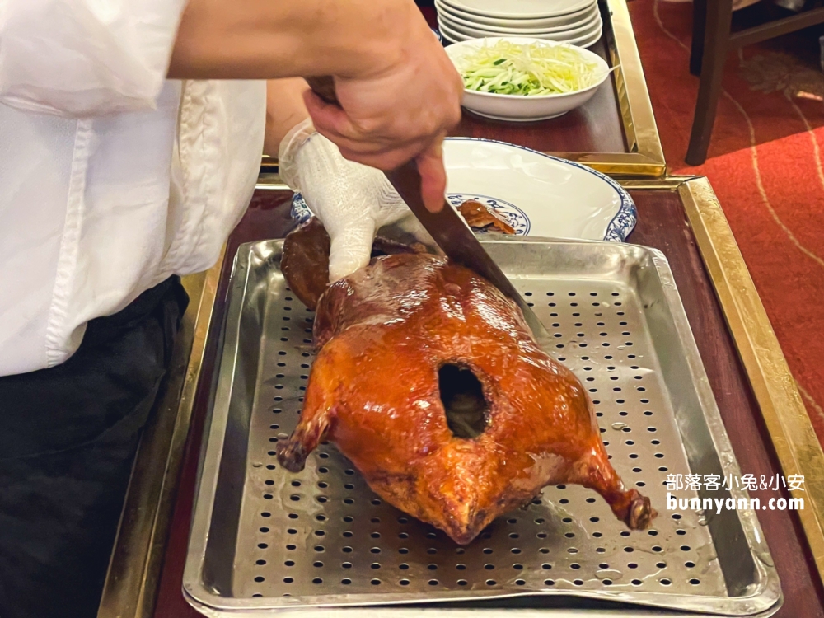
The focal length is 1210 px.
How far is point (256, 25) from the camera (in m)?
0.73
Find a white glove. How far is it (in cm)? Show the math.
Pixel: (342, 198)
Edge pixels: (287, 133), (429, 244)
Apparent size = √((429 - 287)² + (244 - 133)²) = 180 px
Actual size ≈ 15.9 cm
Distance from the camera = focal length × actual size / apparent size = 1210 × 15.9 / 180 = 106.9 cm
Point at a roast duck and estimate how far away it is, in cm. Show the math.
Pixel: (439, 390)
Edge pixels: (284, 272), (647, 526)
Apparent size = √((647 - 284)² + (526 - 272)²) = 443 px
Actual size ≈ 32.3 cm
Distance from the camera = focal length × actual size / apparent size = 1210 × 32.3 / 443 = 88.2 cm
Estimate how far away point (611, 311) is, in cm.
108.1
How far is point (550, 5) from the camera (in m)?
1.76
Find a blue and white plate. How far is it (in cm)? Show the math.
Pixel: (531, 192)
Edge pixels: (297, 194), (635, 212)
Apparent size = √((635 - 297)² + (212 - 194)²) = 338 px
Actual size ≈ 36.5 cm
Distance from the camera = focal length × actual size / apparent size = 1210 × 36.5 / 338 = 130.7 cm
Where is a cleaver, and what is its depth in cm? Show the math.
Pixel: (447, 227)
Edge pixels: (313, 79), (550, 341)
Apparent size = √((550 - 313)² + (341 - 79)²) = 353 px
Actual size ≈ 28.5 cm
Distance from the camera = focal length × actual size / apparent size = 1210 × 28.5 / 353 = 97.7 cm
